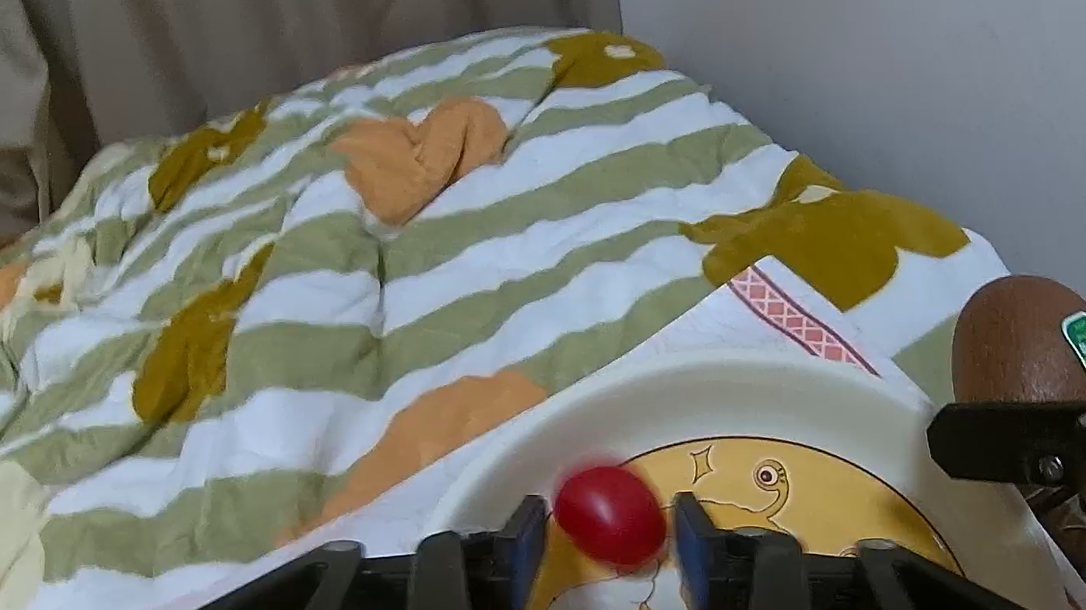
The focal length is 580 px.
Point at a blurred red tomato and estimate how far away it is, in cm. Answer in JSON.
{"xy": [610, 514], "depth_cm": 15.0}
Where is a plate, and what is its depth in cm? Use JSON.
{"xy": [688, 388], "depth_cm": 19.0}
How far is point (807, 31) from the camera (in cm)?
68.5
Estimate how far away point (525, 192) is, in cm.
61.3
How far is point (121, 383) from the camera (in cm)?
43.7
